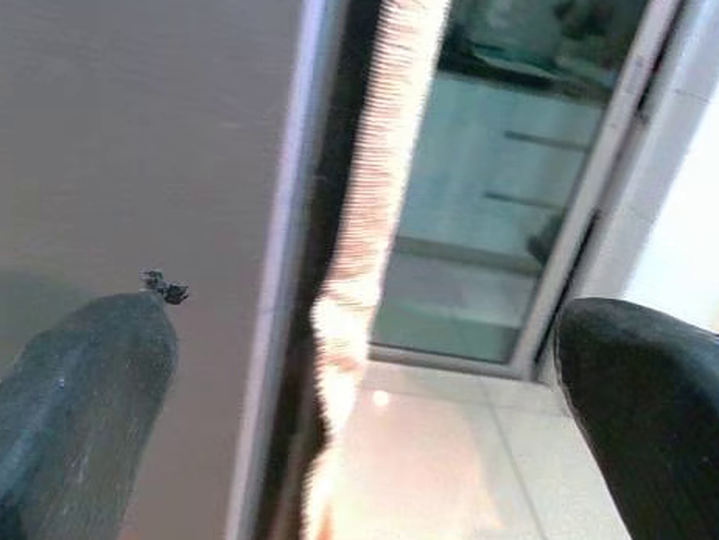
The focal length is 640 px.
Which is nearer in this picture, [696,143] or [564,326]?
[564,326]

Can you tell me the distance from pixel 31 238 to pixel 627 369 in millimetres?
173

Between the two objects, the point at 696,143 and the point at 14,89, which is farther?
the point at 696,143

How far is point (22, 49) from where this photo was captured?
16.2 cm

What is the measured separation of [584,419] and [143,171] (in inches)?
5.48

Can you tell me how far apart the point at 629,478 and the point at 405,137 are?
138 millimetres

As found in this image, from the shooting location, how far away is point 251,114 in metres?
0.176

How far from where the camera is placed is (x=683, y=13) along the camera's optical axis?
123.9 centimetres

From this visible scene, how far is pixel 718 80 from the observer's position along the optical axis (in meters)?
1.180

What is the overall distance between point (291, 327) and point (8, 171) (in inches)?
3.92

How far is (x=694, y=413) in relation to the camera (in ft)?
0.231

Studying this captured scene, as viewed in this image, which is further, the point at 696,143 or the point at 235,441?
the point at 696,143

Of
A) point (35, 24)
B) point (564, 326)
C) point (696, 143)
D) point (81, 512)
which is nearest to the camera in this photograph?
point (81, 512)

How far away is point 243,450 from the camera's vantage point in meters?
0.236

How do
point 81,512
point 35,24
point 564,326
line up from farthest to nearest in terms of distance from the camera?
point 35,24 > point 564,326 > point 81,512

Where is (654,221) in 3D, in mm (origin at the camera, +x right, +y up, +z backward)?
(586, 97, -1293)

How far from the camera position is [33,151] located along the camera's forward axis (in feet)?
0.576

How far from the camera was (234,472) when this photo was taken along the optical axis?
24.1 cm

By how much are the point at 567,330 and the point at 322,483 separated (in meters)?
0.180

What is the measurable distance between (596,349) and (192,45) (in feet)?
0.427

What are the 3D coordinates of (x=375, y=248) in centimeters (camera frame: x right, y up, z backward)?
(0.5, 0.7, -21.6)

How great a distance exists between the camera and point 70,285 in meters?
0.197

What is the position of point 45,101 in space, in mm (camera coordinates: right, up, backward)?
(-88, 47, -169)
